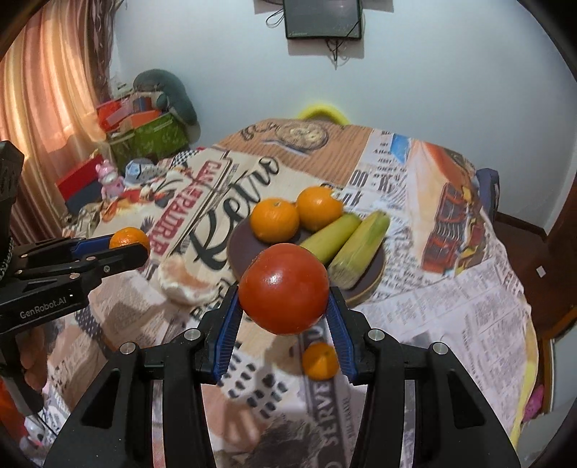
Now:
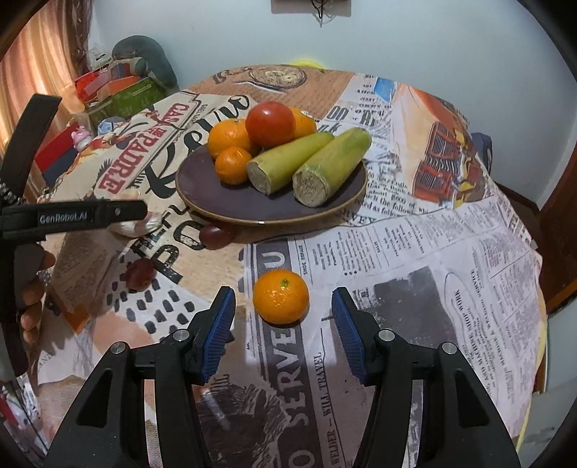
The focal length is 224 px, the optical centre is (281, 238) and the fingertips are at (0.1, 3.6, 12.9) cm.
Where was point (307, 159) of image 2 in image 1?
[340, 248]
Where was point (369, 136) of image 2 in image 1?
[388, 217]
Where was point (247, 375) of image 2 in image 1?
[298, 413]
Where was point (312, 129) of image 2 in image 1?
[341, 211]
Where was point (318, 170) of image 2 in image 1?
[350, 264]
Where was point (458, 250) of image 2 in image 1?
[453, 315]
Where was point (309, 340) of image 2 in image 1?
[339, 388]
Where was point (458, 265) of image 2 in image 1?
[451, 328]
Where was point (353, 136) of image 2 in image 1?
[376, 223]
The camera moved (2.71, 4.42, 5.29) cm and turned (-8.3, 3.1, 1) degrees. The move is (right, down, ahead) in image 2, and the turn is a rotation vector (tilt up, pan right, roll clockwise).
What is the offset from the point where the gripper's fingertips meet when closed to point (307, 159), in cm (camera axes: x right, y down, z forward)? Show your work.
In image 1: (340, 248)
Lens distortion: small
Corrected for the turn = (340, 248) rotated by (8.3, -3.1, -1) degrees = (327, 215)
Shift in y = 215 - 159 = 56 px
Pixels from centre = 215 - 238 = -23 px
Depth = (focal length × move down - pixels from centre × move ahead) / shift = (224 × 4.42 - (-23) × 5.29) / 56 = (990.08 - (-121.67)) / 56 = 1111.75 / 56 = 19.9 cm
Right of the camera ≈ 2.3 cm
Down from the camera ≈ -7.4 cm
From the fingertips = (right, down, depth) - fingertips = (2.3, -7.4, 19.9) - (0.1, 3.6, 12.9) = (2.2, -11.0, 7.0) cm
Would the fingertips close on that exact spot? no
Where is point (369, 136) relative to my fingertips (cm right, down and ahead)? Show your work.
In image 1: (388, 217)
Lens distortion: too large to triangulate
Depth by eye ≈ 20.5 cm
Right of the camera ≈ 9.2 cm
Down from the camera ≈ -10.8 cm
From the fingertips = (right, down, depth) - fingertips = (9.2, -10.8, 20.5) - (0.1, 3.6, 12.9) = (9.1, -14.4, 7.6) cm
Would the fingertips close on that exact spot? no
